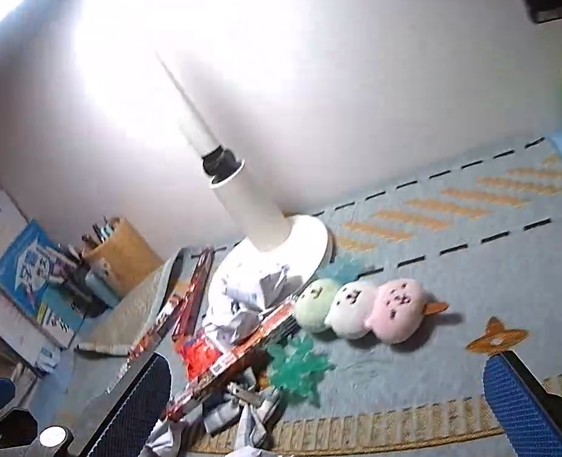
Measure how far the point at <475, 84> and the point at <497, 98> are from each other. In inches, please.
Approx. 1.3 in.

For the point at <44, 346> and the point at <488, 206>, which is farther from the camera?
The point at <44, 346>.

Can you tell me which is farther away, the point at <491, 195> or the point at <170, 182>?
The point at <170, 182>.

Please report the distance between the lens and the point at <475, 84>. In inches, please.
Approx. 14.2 in.

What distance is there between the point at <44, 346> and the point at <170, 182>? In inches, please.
Approx. 16.4 in.

